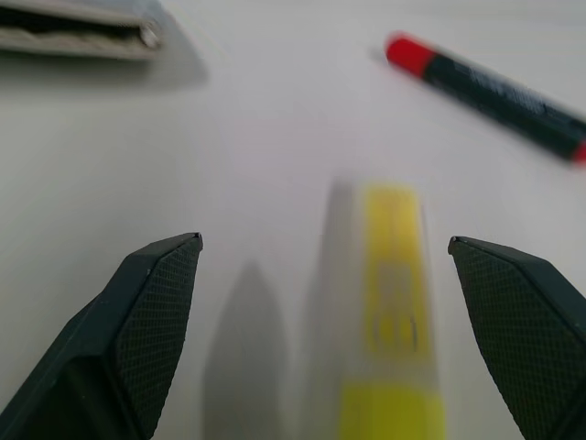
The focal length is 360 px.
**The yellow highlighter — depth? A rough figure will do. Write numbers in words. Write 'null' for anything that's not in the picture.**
eleven centimetres

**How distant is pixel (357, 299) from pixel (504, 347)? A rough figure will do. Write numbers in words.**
five centimetres

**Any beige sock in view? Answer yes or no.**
no

